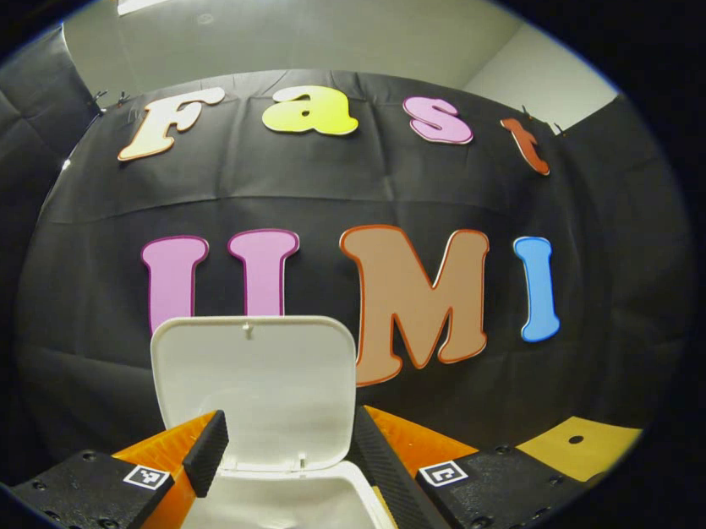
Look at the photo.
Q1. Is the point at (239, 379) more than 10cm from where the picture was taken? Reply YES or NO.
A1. YES

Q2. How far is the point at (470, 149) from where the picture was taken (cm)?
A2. 57.7cm

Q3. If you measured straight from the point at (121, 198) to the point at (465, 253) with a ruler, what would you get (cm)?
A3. 73.9cm

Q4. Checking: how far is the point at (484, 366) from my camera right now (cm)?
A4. 49.1cm

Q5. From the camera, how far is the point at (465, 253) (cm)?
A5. 49.4cm

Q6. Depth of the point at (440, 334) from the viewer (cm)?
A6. 46.5cm

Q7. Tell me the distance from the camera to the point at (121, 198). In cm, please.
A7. 40.6cm

